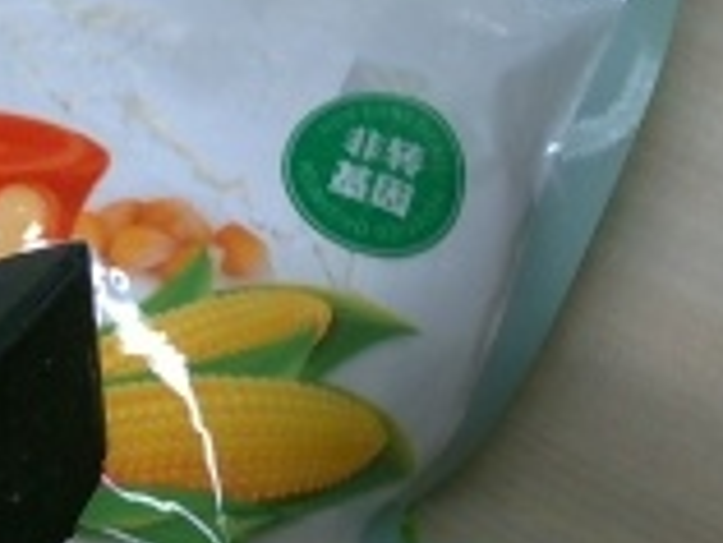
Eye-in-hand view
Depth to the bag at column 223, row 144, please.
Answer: Around 133 mm.
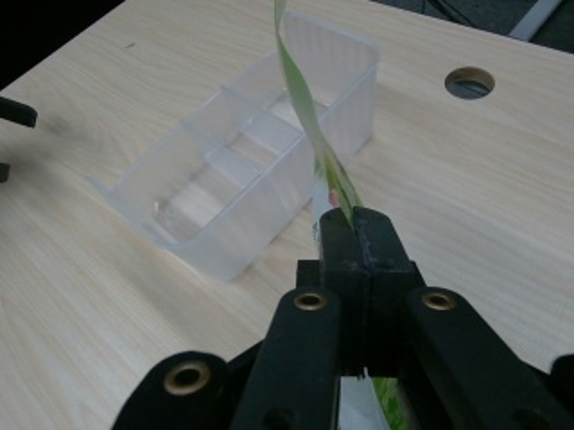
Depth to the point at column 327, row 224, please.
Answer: Around 108 mm.
